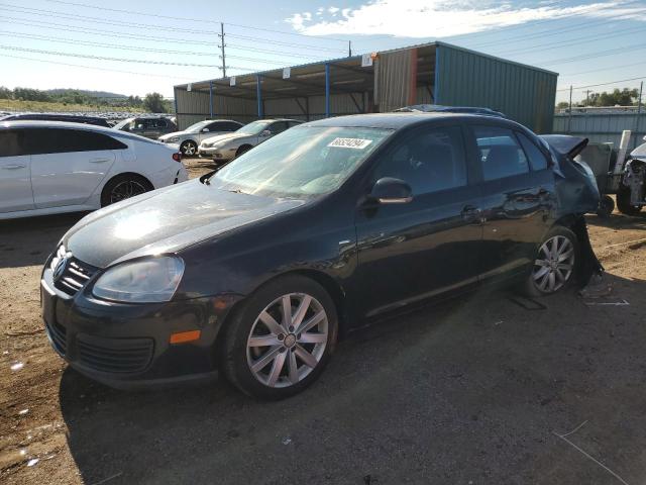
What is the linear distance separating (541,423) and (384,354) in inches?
43.3

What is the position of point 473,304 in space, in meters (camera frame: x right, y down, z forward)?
(1.32, 0.54, 4.33)

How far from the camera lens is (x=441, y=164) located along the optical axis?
3.53m

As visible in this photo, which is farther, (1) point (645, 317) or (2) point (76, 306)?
(1) point (645, 317)

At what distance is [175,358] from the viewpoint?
2484mm

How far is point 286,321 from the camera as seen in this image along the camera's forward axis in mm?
2777

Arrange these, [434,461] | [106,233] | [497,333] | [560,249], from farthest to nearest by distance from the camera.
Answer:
[560,249] → [497,333] → [106,233] → [434,461]

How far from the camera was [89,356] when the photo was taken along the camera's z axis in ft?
8.23

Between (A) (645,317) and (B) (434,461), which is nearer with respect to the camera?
(B) (434,461)

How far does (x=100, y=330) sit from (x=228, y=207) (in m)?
1.04

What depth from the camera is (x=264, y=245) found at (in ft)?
8.71

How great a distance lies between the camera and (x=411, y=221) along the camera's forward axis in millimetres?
3213

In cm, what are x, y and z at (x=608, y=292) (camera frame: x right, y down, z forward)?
(268, 47, 466)

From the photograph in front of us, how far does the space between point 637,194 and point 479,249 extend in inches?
231

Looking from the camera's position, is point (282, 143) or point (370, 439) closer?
point (370, 439)

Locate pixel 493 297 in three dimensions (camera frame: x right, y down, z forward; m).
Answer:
(1.55, 0.50, 4.51)

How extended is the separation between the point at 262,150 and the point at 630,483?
323 cm

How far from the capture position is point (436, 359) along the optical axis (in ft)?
11.1

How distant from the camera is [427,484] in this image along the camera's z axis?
88.5 inches

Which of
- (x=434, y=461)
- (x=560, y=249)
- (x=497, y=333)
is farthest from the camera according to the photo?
(x=560, y=249)

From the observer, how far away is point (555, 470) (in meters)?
2.35

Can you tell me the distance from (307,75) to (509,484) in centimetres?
2318

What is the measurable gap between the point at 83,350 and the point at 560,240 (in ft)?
12.8
